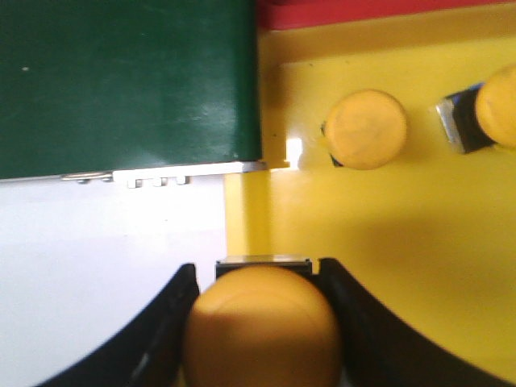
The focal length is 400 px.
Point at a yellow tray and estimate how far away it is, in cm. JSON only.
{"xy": [422, 226], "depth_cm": 25.5}
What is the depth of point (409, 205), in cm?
25.5
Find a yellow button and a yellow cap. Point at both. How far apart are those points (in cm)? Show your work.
Yellow button: pixel (366, 125), depth ≈ 18.5 cm
Yellow cap: pixel (262, 328), depth ≈ 8.6 cm
Offset in the image plane ≈ 7.7 cm
Depth offset = 18.5 - 8.6 = 9.9 cm
Total distance = √(offset in the image plane² + depth offset²) = √(7.7² + 9.9²) = 12.5 cm
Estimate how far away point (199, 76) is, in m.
0.204
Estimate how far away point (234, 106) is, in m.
0.202
